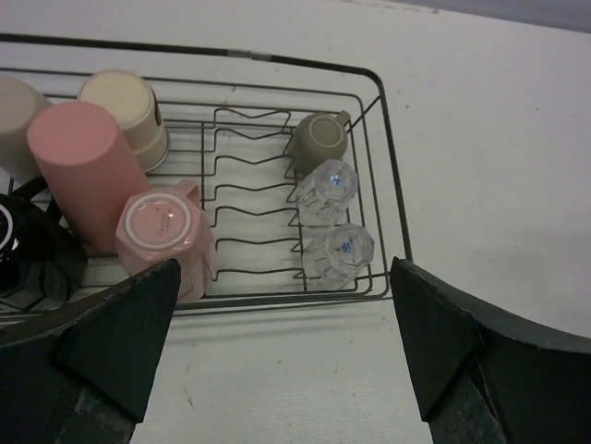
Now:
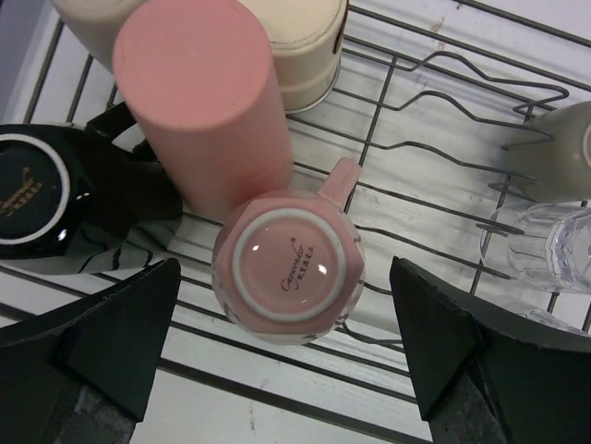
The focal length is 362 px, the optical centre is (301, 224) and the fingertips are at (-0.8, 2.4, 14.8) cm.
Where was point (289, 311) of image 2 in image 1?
[165, 242]
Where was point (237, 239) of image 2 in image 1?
[126, 218]
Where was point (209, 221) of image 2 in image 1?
[108, 261]
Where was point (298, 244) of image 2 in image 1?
[161, 211]
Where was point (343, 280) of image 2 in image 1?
[190, 221]
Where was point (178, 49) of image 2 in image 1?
[64, 129]
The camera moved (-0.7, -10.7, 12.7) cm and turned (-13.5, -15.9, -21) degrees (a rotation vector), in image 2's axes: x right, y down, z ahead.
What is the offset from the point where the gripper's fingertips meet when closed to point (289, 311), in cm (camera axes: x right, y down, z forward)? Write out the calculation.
Match in image 1: (165, 242)
Lens distortion: small
Corrected for the turn = (165, 242) rotated by (13.5, 15.9, 21) degrees = (285, 128)
Disparity in y = 128 − 311 = -183 px
Pixels from centre = 128 − 224 = -96 px
Depth = (focal length × move down − pixels from centre × move ahead) / disparity = (362 × (-10.7) − (-96) × 12.7) / (-183) = (-3873.4 − (-1219.2)) / (-183) = -2654.2 / (-183) = 14.5 cm
Right of the camera = (x − centre x) × depth / focal length = (289 − 301) × 14.5 / 362 = -0.5 cm
Down from the camera = (y − centre y) × depth / focal length = (311 − 224) × 14.5 / 362 = 3.5 cm
Offset = (right, down, depth) − fingertips = (-0.5, 3.5, 14.5) − (-0.8, 2.4, 14.8) = (0.3, 1.1, -0.3) cm
Between the fingers? yes
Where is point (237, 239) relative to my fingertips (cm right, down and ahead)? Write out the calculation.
Match in image 1: (126, 218)
Lens distortion: small
Corrected for the turn = (126, 218) rotated by (13.5, 15.9, 21) degrees = (259, 93)
Disparity in y = 93 − 239 = -146 px
Pixels from centre = 93 − 224 = -131 px
Depth = (focal length × move down − pixels from centre × move ahead) / disparity = (362 × (-10.7) − (-131) × 12.7) / (-146) = (-3873.4 − (-1663.7)) / (-146) = -2209.7 / (-146) = 15.1 cm
Right of the camera = (x − centre x) × depth / focal length = (237 − 301) × 15.1 / 362 = -2.7 cm
Down from the camera = (y − centre y) × depth / focal length = (239 − 224) × 15.1 / 362 = 0.6 cm
Offset = (right, down, depth) − fingertips = (-2.7, 0.6, 15.1) − (-0.8, 2.4, 14.8) = (-1.9, -1.8, 0.3) cm
Between the fingers? no
